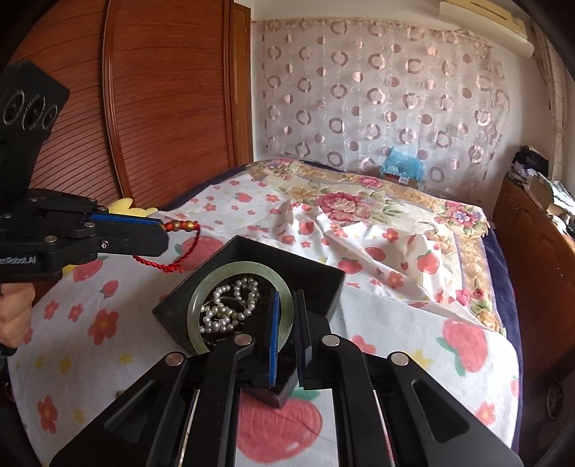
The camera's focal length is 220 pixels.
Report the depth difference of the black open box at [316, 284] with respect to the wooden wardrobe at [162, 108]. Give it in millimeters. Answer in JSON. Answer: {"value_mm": -511}
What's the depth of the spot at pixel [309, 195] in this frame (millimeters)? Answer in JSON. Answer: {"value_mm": 1060}
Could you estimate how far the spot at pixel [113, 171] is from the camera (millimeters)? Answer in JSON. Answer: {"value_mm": 655}
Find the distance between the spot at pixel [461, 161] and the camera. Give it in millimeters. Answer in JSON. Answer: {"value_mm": 1289}
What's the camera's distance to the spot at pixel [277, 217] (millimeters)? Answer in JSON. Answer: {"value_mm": 887}
